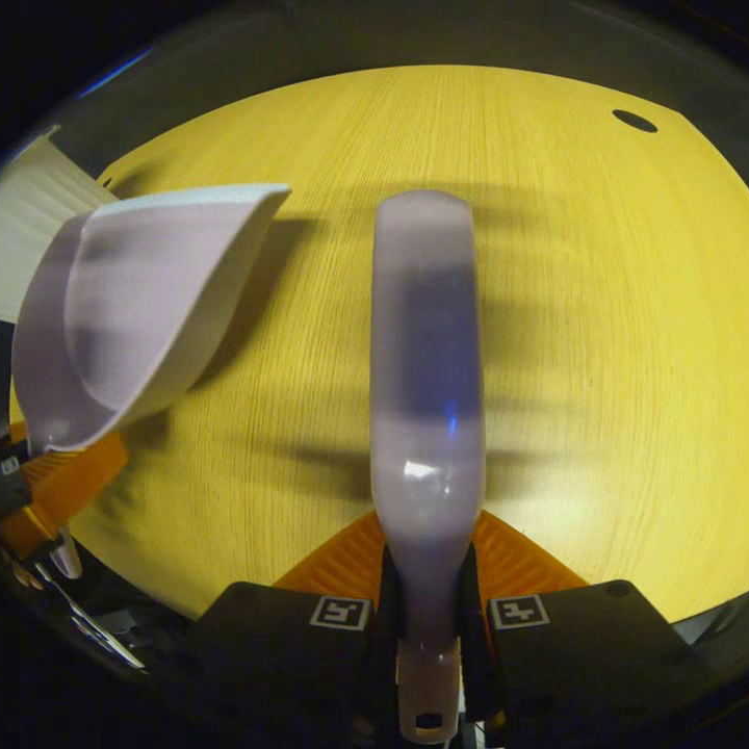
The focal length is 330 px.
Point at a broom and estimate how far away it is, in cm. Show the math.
Location: (423, 365)
Edges: (371, 468), (484, 468)
Size in pixels = 484 - 371 = 113 px
Physical size ≈ 3.4 cm
Depth = focal length * physical size / size in pixels = 330 * 3.4 / 113 = 9.9 cm
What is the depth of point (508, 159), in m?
0.17
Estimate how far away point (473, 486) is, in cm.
9.6
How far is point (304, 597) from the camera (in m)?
0.07
